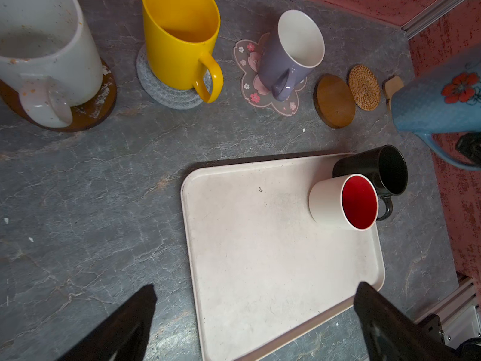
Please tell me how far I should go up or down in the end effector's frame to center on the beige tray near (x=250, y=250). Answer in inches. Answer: 6.0in down
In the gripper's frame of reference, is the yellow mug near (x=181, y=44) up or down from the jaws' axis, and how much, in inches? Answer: 4.3in up
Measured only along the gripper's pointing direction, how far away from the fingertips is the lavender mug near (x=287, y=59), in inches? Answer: 10.9in
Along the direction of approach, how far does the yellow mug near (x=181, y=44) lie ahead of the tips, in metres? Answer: 0.187m
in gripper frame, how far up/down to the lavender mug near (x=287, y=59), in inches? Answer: 3.9in up
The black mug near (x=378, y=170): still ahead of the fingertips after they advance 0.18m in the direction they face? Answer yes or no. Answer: Yes
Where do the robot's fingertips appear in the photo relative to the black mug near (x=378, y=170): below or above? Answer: Below
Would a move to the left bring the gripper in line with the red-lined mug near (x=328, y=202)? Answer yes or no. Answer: No
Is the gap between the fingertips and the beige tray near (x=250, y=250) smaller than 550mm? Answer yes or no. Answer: Yes
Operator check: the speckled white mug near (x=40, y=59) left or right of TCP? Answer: Left
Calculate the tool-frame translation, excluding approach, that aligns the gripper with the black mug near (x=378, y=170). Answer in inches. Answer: 7.8in right, then 1.9in down
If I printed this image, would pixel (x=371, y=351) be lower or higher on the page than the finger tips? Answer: Lower
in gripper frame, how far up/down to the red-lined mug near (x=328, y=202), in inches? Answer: 3.6in down
